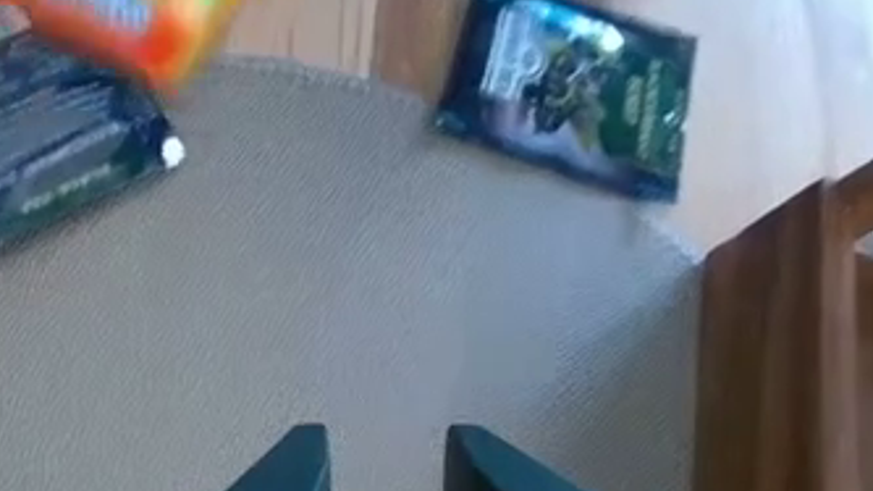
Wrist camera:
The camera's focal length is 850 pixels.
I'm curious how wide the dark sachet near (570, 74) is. 7.5 centimetres or so.
